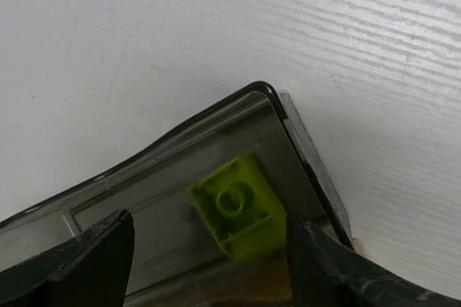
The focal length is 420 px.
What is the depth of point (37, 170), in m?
0.25
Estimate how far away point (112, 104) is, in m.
0.23
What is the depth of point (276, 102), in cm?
14.1
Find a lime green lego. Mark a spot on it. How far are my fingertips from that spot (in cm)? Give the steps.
Where the fingertips would meet: at (208, 220), depth ≈ 14.9 cm
Lime green lego: at (235, 200), depth ≈ 19.9 cm
Forward = object depth - fingertip depth = 19.9 - 14.9 = 5.0 cm
Right of the fingertips ≈ 1.1 cm
Down from the fingertips ≈ -0.4 cm
Total distance = √(forward² + right² + down²) = √(5.0² + 1.1² + (-0.4)²) = 5.1 cm
